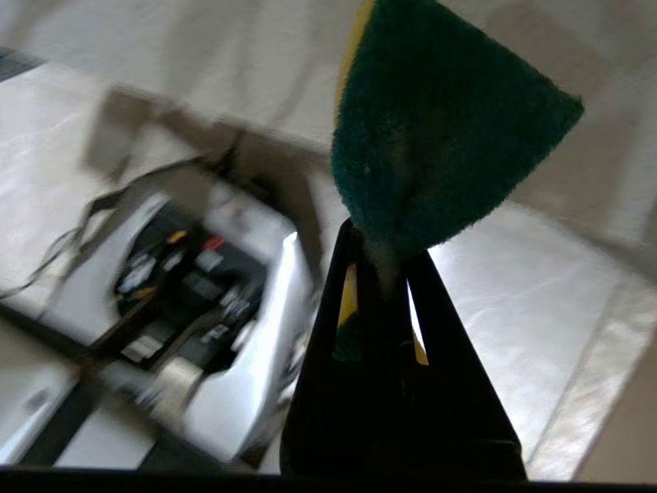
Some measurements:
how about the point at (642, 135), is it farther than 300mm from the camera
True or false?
False.
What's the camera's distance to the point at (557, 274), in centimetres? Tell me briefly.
Relative to the camera, the point at (557, 274) sits at a depth of 104.9cm.
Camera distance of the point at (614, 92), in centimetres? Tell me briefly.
Relative to the camera, the point at (614, 92) sits at a depth of 21.7cm.
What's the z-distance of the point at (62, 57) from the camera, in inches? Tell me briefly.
The point at (62, 57) is at a depth of 10.4in.
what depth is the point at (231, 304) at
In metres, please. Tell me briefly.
The camera sees the point at (231, 304) at a depth of 0.921m.
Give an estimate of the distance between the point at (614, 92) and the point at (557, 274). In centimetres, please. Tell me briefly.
A straight line from the point at (614, 92) to the point at (557, 274) would be 93.5cm long.
